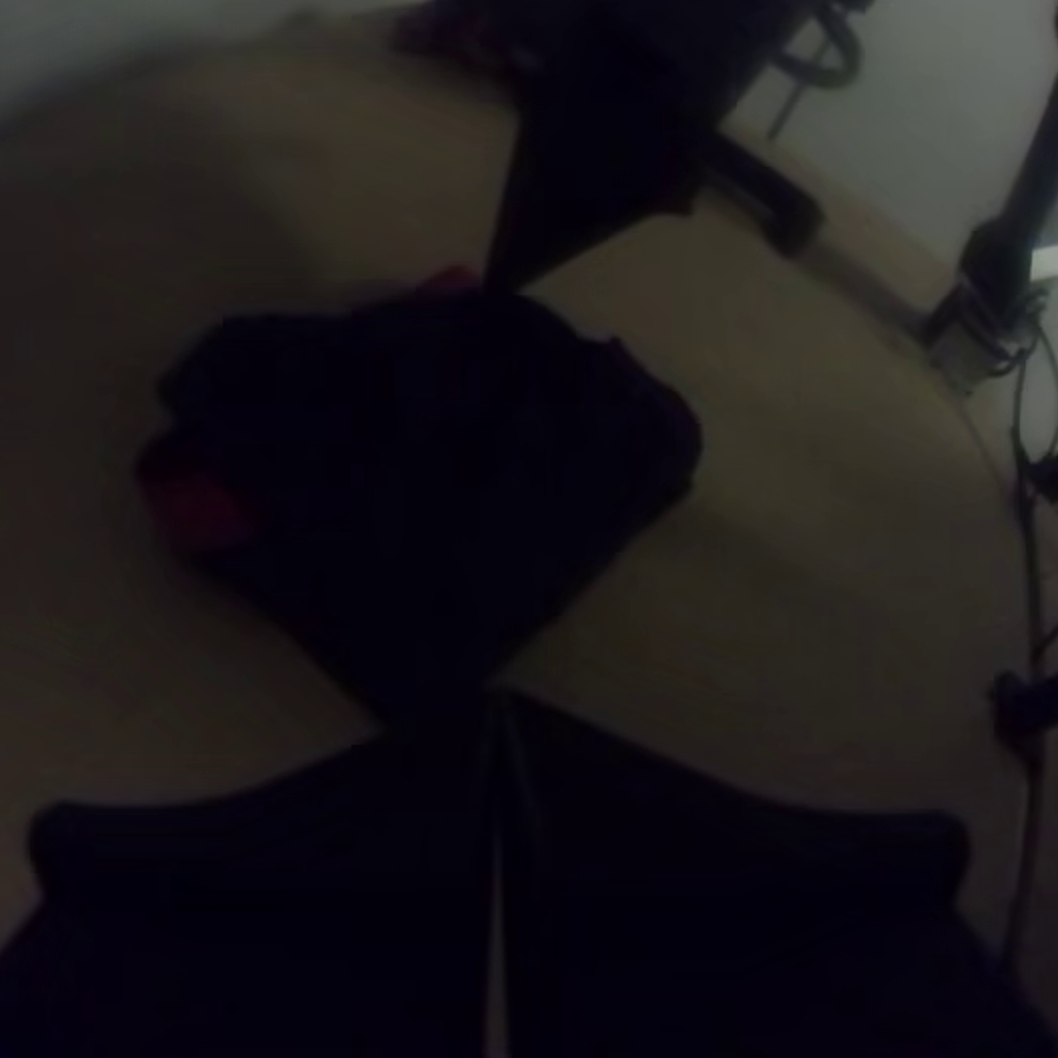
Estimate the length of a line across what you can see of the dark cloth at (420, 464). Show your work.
Real size ≈ 15.3 cm
Edge pixels: (274, 318), (563, 607)
Apparent size = √((563 - 274)² + (607 - 318)²) = 409 px
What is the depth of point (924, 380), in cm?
47.2
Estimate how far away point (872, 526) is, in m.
0.350
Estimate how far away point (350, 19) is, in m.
0.568
